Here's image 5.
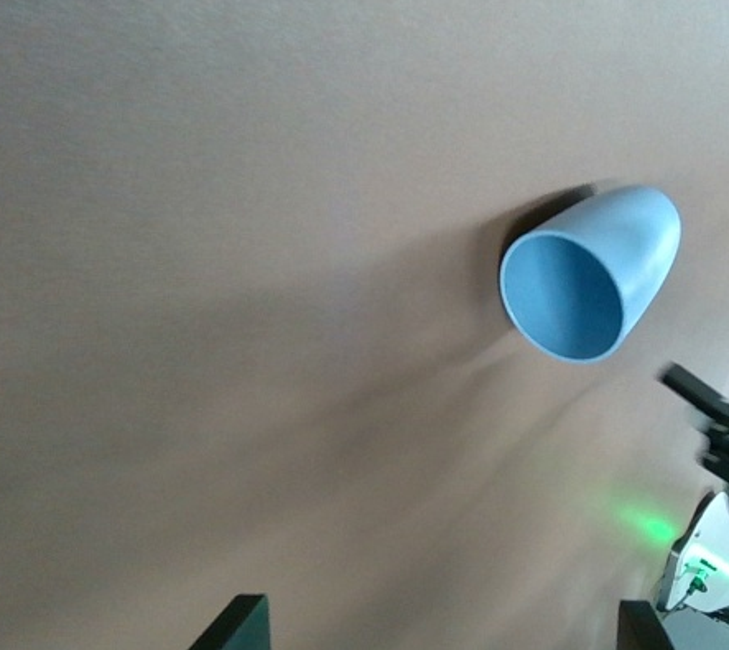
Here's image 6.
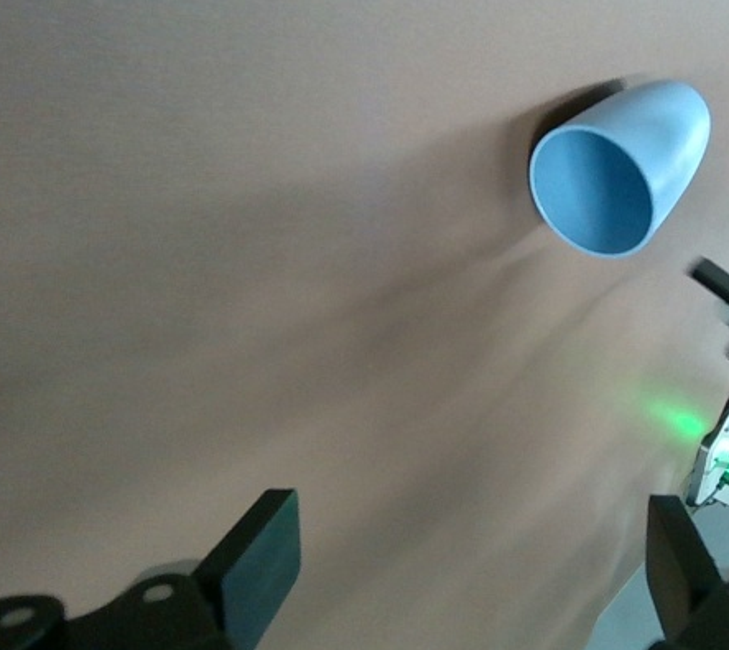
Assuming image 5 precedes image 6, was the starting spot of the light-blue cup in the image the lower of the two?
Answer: yes
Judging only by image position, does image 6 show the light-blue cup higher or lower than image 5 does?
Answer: higher
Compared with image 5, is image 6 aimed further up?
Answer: no
